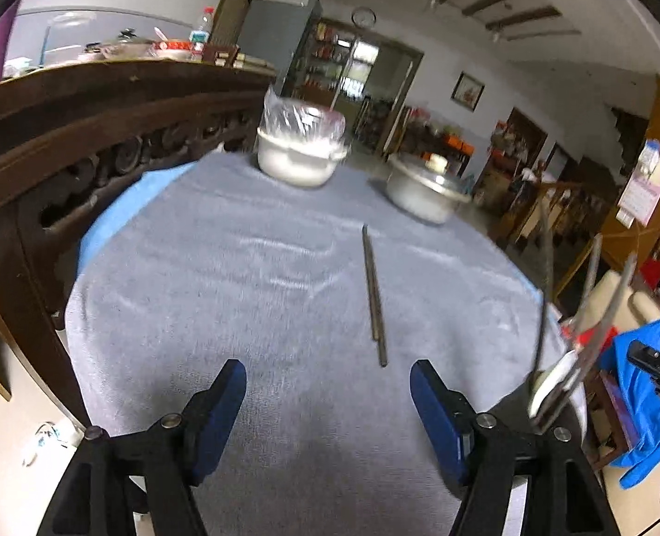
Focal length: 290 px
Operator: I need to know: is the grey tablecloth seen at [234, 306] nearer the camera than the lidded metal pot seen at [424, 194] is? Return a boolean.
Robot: true
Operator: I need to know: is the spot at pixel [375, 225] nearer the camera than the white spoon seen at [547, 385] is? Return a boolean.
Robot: false
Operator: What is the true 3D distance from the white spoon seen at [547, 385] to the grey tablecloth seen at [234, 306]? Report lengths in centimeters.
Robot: around 27.0 centimeters
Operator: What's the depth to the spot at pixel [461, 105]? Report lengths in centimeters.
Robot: around 386.7 centimeters
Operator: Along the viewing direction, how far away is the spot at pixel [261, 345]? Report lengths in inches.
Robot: around 9.1 inches
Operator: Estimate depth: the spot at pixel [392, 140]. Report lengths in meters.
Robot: around 4.343 meters
